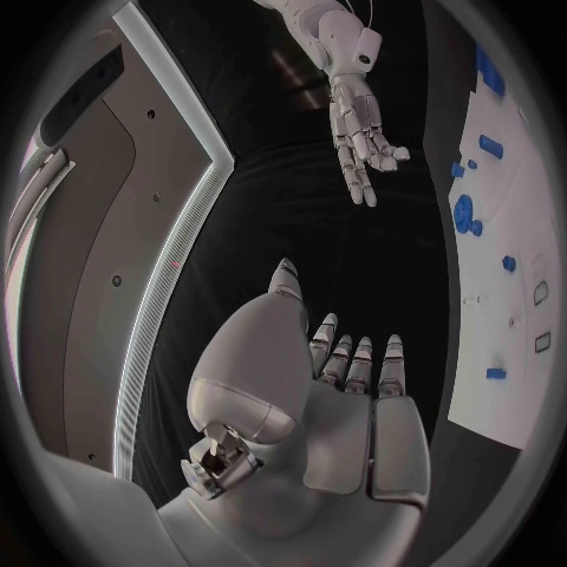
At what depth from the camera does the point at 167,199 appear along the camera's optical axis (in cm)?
101.2

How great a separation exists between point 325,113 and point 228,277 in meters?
0.981

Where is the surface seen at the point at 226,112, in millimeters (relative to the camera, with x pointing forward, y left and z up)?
(980, 501, 1119)

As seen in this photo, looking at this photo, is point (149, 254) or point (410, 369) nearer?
point (410, 369)

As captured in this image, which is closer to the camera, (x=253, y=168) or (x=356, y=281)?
(x=356, y=281)

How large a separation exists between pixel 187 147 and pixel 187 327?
1.170 metres

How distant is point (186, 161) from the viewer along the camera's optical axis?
1041 mm

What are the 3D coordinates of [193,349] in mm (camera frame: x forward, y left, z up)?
(744, 501, -280)

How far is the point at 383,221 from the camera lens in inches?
19.17

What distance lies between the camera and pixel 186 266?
1096 mm

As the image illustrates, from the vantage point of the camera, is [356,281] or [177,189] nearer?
[356,281]

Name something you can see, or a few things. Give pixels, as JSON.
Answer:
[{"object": "board", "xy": [520, 297]}]

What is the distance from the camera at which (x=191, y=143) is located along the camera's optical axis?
1030 millimetres

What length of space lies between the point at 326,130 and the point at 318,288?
0.841 meters

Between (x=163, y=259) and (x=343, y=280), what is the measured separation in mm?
1259

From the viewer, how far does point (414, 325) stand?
0.337 metres

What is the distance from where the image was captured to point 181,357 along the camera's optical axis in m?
0.771

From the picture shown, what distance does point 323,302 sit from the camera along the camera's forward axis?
1.631ft
